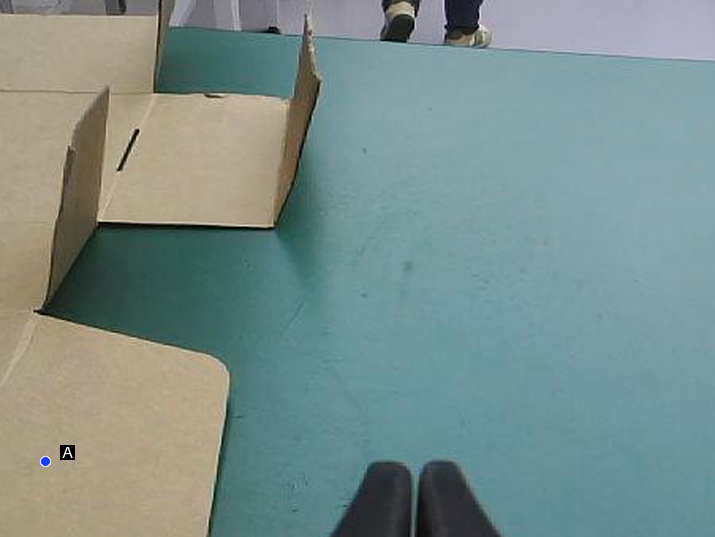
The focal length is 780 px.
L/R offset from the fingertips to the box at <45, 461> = 0.15 meters left
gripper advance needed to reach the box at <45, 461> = 0.18 meters
